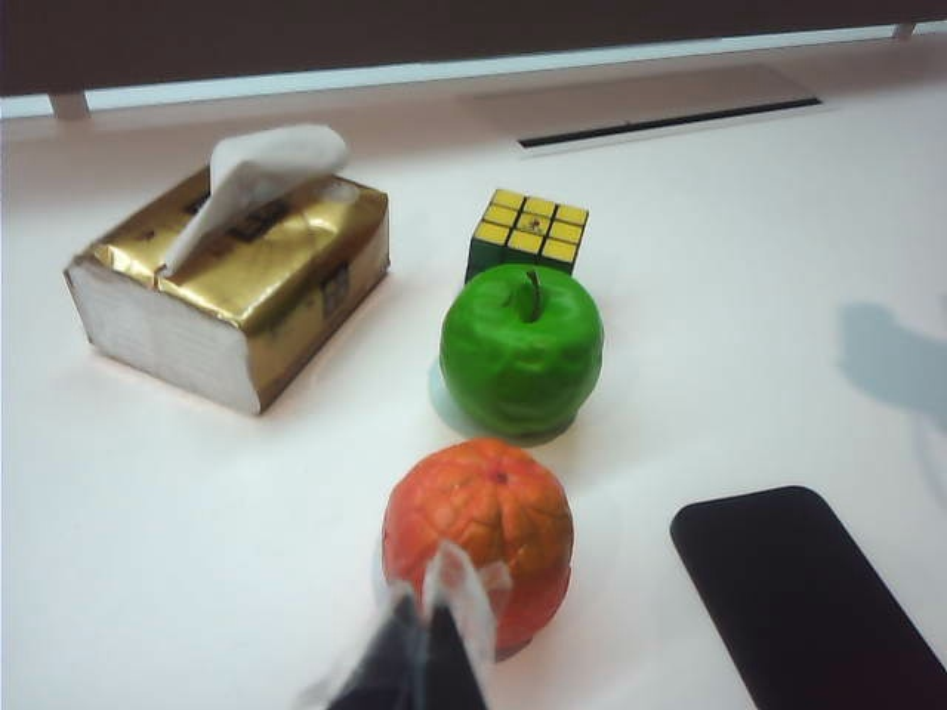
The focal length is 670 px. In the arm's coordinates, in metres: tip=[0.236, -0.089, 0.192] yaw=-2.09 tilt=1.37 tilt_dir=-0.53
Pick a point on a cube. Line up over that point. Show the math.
Cube: pixel (528, 228)
Going straight down, the gripper lands: below the image
Gap right in the image ≈ 0.037 m
Gap up in the image ≈ 0.280 m
Image right, in the arm's axes = (cos(yaw), sin(yaw)) = (cos(-2.09), sin(-2.09)) = (-0.496, -0.868)
Image up, in the arm's axes = (-sin(yaw), cos(yaw)) = (0.868, -0.496)
Move = gap right × image right + gap up × image up = 0.037 × (-0.496, -0.868) + 0.280 × (0.868, -0.496) = (0.225, -0.171) m
New position = tip + move = (0.236, -0.089) + (0.225, -0.171) = (0.461, -0.260) m
Distance to move = √(0.225² + (-0.171)²) = 0.283 m
Lined up already (within 0.02 m)? 0.283 ≥ 0.02, so no
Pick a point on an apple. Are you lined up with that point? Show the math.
Apple: pixel (521, 348)
Going straight down, the gripper lands: below the image
Gap right in the image ≈ 0.029 m
Gap up in the image ≈ 0.175 m
Image right, in the arm's axes = (cos(yaw), sin(yaw)) = (cos(-2.09), sin(-2.09)) = (-0.496, -0.868)
Image up, in the arm's axes = (-sin(yaw), cos(yaw)) = (0.868, -0.496)
Move = gap right × image right + gap up × image up = 0.029 × (-0.496, -0.868) + 0.175 × (0.868, -0.496) = (0.138, -0.112) m
New position = tip + move = (0.236, -0.089) + (0.138, -0.112) = (0.374, -0.201) m
Distance to move = √(0.138² + (-0.112)²) = 0.178 m
Lined up (within 0.02 m)? 0.178 ≥ 0.02, so no
